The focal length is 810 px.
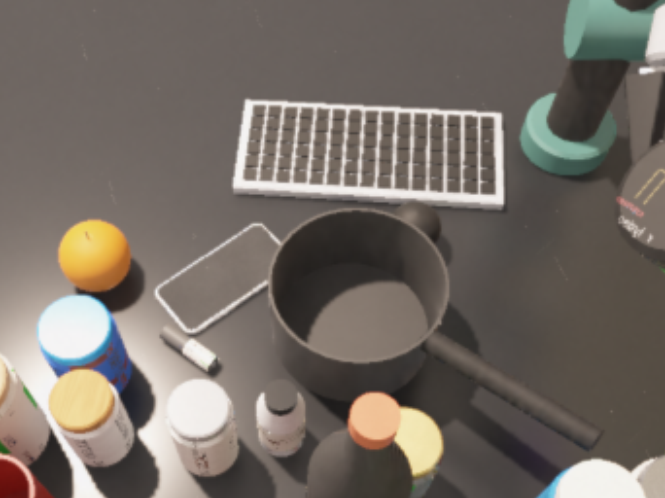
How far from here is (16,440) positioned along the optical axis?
0.696 meters

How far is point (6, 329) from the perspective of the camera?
829 millimetres

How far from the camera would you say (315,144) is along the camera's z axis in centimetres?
96.7

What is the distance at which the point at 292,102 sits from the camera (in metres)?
1.021

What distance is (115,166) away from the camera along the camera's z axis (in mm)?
956

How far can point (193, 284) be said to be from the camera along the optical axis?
0.861 metres

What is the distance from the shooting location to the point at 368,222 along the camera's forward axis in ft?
2.728

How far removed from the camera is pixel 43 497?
2.176ft

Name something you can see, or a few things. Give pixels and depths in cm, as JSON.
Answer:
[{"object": "jar", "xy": [203, 426], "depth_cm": 66.9}]
